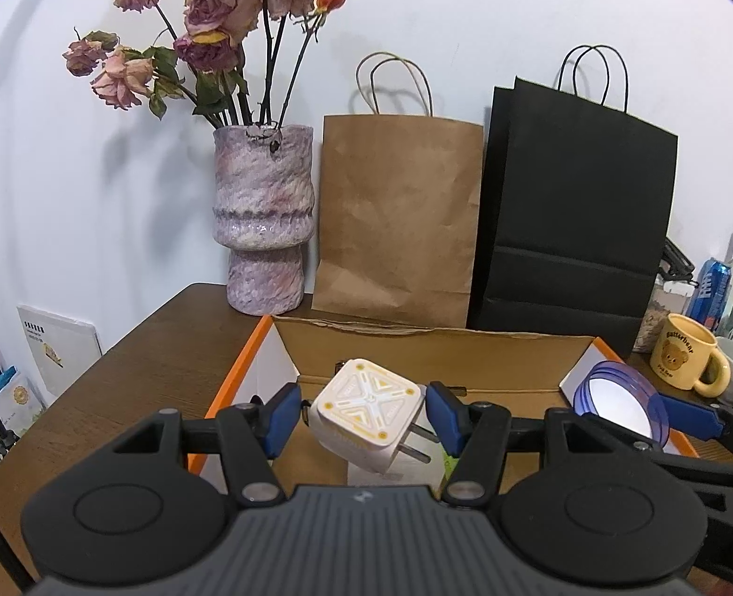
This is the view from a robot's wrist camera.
> Taking 17 centimeters as the threshold, is the surface at (442, 75) beyond it from the camera?
A. Yes
B. No
A
> Is the surface at (587, 328) at less than 60 centimeters from the camera?
A. Yes
B. No
A
> Given 10 centimeters, is the surface at (255, 356) nearer the camera than that?
A. No
B. Yes
A
> The surface at (211, 94) and the surface at (469, 309): which one is nearer to the camera?
A. the surface at (211, 94)
B. the surface at (469, 309)
A
> What's the distance to the surface at (516, 167) from the camera position?
A. 223.6 centimeters
B. 34.8 centimeters
C. 64.7 centimeters
D. 120.3 centimeters
B
